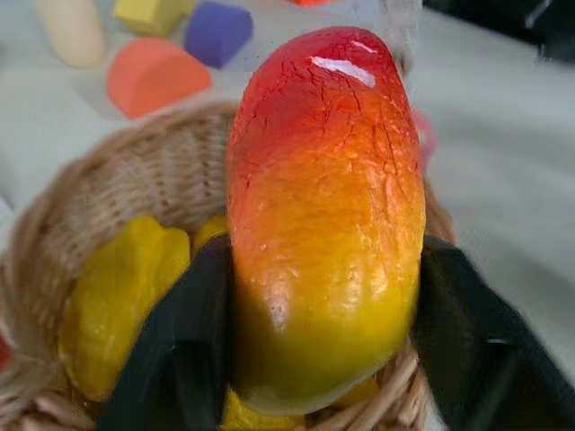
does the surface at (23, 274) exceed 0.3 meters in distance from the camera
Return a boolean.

False

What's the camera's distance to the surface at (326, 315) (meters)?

Estimated at 0.065 meters.

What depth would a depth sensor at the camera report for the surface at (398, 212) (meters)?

Looks like 0.072 meters.

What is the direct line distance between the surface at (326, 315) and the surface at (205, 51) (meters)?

My estimate is 0.429 meters.

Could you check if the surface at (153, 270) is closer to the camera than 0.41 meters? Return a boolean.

True

